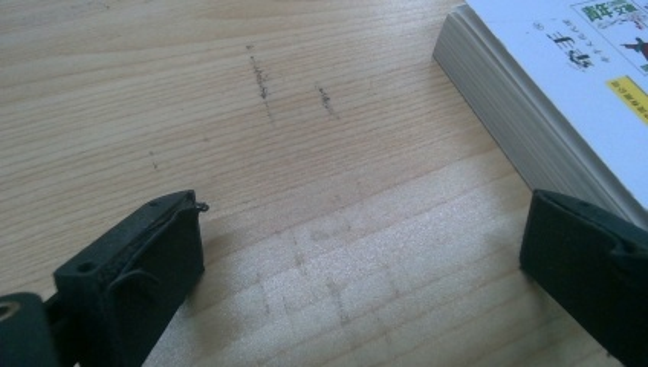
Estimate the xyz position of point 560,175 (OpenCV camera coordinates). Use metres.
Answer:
(0.068, -0.003, 0.095)

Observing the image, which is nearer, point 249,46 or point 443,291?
point 443,291

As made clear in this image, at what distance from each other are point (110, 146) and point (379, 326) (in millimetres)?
108

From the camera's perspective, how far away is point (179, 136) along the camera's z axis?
0.388 ft

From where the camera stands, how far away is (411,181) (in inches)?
4.30

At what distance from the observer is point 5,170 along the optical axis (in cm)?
11.3

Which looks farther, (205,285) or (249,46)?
(249,46)

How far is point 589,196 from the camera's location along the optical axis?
89 mm

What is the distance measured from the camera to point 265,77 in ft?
0.426

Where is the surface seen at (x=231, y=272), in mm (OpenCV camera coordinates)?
(-27, 26, 97)

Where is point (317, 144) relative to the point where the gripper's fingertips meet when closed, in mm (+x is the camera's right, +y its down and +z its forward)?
(-12, -21, 2)

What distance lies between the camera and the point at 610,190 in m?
0.083

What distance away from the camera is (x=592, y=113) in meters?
0.091

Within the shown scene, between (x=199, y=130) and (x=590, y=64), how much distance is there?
129 mm

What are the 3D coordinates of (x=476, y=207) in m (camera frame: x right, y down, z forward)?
(0.048, 0.007, 0.105)

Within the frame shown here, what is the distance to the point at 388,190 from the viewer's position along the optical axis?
108 millimetres

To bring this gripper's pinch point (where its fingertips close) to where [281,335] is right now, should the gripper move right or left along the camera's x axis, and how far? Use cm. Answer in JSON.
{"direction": "left", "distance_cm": 2.1}

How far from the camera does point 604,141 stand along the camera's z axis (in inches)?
3.41

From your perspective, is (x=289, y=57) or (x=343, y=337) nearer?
(x=343, y=337)

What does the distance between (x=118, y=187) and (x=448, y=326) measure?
11.1 cm

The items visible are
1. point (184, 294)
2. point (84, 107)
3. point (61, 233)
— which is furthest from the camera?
point (84, 107)

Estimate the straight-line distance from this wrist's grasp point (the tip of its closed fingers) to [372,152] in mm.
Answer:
20

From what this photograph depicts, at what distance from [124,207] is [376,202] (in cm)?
8.1

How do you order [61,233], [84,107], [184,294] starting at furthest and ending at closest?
1. [84,107]
2. [61,233]
3. [184,294]

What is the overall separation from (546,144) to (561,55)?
0.030m

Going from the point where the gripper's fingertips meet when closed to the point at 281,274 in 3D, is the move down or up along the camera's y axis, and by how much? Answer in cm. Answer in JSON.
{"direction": "down", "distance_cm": 1.9}
